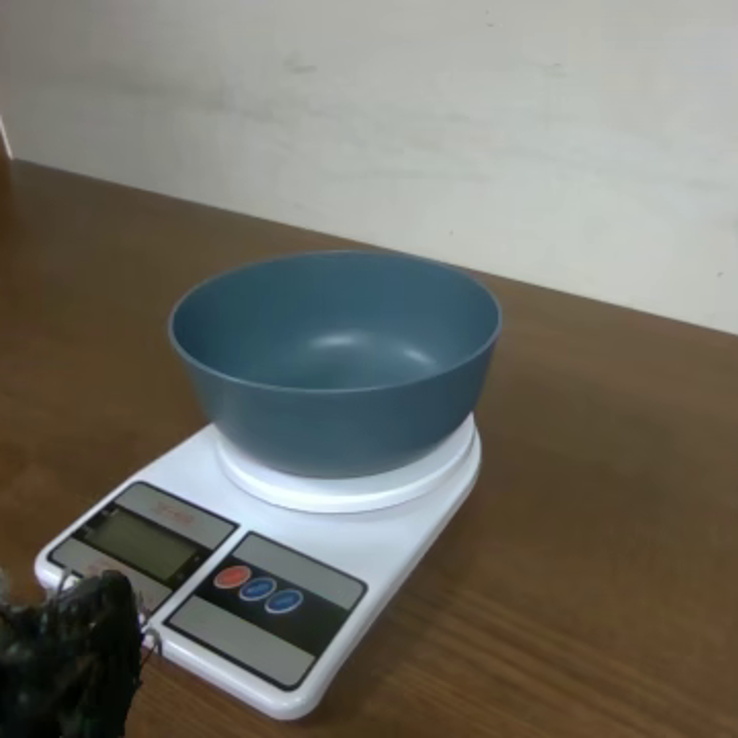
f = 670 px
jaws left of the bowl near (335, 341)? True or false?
False.
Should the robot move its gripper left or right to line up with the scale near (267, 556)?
left
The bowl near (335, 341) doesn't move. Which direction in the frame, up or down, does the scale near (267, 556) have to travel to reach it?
up
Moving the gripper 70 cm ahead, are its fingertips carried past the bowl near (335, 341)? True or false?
True.
